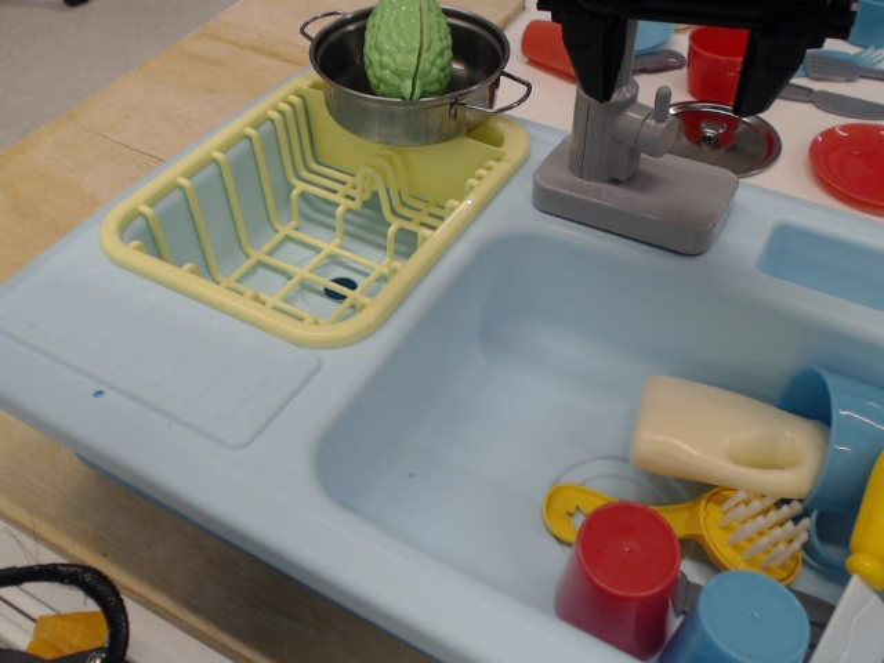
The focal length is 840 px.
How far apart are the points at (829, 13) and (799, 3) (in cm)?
1.2
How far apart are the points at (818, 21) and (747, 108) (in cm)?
4.1
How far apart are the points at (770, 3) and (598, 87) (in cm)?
6.6
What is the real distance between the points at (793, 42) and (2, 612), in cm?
31.0
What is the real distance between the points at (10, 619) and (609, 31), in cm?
27.7
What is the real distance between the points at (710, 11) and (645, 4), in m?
0.02
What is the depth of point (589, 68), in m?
0.30
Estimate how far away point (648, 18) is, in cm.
28.5
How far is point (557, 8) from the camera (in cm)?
29.3
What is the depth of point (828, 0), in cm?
26.4
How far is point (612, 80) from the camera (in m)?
0.32
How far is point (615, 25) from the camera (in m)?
0.28
